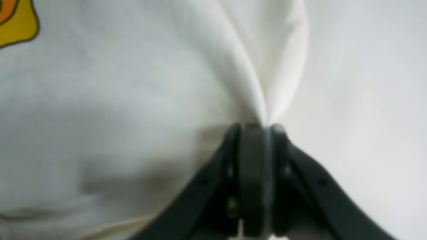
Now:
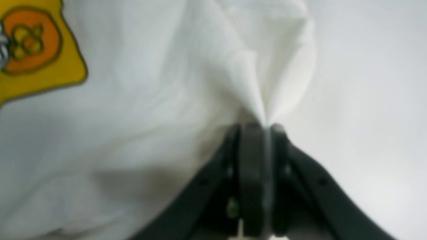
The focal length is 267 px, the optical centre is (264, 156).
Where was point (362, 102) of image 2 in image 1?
[379, 46]
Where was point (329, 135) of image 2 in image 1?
[340, 85]
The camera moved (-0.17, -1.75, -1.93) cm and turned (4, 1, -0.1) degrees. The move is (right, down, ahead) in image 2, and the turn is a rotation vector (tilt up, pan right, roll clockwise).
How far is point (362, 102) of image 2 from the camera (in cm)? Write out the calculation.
In image 1: (379, 46)
Lens distortion: small
Without the rotation = (379, 46) rotated by (-4, -1, 0.1) degrees = (371, 68)
Disparity in y = 68 - 102 = -34 px
Pixels from centre = 68 - 156 = -88 px
Depth = (focal length × move down - pixels from centre × move ahead) / disparity = (267 × (-1.75) - (-88) × (-1.93)) / (-34) = (-467.25 - 169.84) / (-34) = -637.09 / (-34) = 18.7 cm
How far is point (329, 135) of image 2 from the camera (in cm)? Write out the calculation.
In image 1: (340, 85)
Lens distortion: small
Without the rotation = (340, 85) rotated by (-4, -1, 0.1) degrees = (334, 105)
Disparity in y = 105 - 135 = -30 px
Pixels from centre = 105 - 156 = -51 px
Depth = (focal length × move down - pixels from centre × move ahead) / disparity = (267 × (-1.75) - (-51) × (-1.93)) / (-30) = (-467.25 - 98.43) / (-30) = -565.68 / (-30) = 18.9 cm
